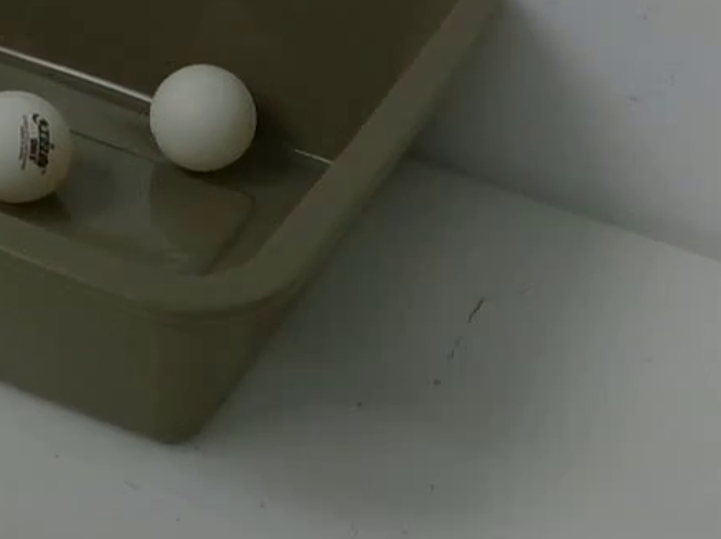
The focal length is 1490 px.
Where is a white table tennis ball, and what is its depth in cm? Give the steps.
Pixel: (205, 117)
Opposite edges: (150, 117), (256, 117)
Span in the image = 256 − 150 = 106 px
Real span ≈ 3.9 cm
Distance = focal length × real span ÷ span in the image = 1490 × 3.9 ÷ 106 = 54.8 cm
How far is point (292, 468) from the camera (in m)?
0.469
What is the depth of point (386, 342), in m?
0.518
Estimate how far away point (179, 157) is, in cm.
56.4
